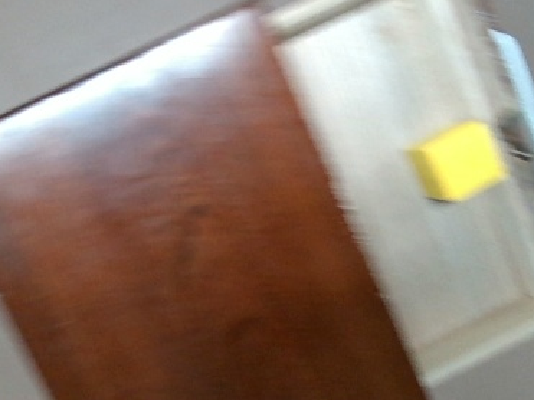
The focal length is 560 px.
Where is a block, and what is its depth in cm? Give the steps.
Pixel: (459, 163)
Edges: (443, 132), (474, 194)
Span in the image = sqrt((474 - 443)^2 + (194 - 132)^2) = 69 px
Physical span: about 5.6 cm
Depth = focal length * physical span / span in the image = 560 * 5.6 / 69 = 45.4 cm
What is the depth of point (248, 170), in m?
0.389
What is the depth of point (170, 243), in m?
0.394
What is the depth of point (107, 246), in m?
0.393
